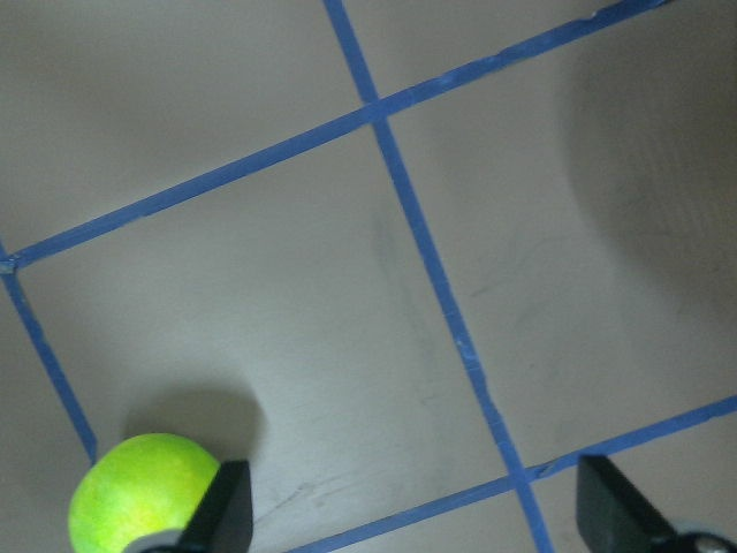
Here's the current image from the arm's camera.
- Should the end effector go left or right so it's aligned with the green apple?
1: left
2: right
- 1
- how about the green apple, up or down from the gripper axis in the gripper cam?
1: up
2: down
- 2
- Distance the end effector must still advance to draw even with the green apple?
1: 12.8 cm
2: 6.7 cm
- 1
